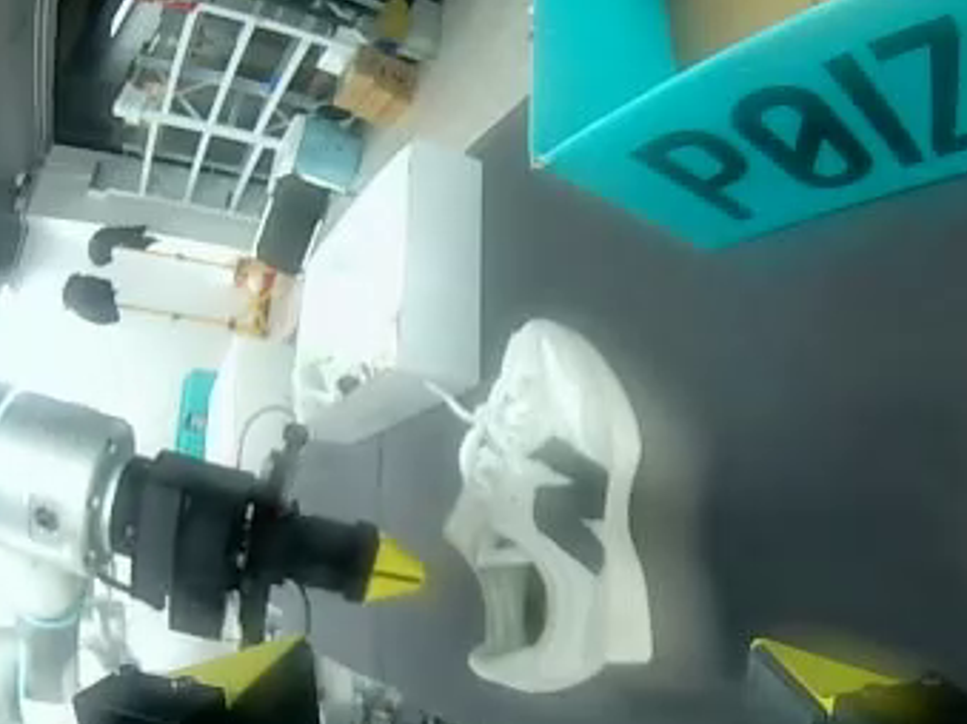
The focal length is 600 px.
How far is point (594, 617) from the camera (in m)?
0.402
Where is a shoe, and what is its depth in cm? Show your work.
Position in the image: (540, 523)
Edges: (456, 511), (630, 501)
Apparent size = √((630 − 456)² + (511 − 501)²) = 174 px
True size ≈ 12.6 cm
Distance from the camera = focal length × true size / apparent size = 600 × 12.6 / 174 = 43.4 cm
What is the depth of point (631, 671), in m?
0.423
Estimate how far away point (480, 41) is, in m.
2.428
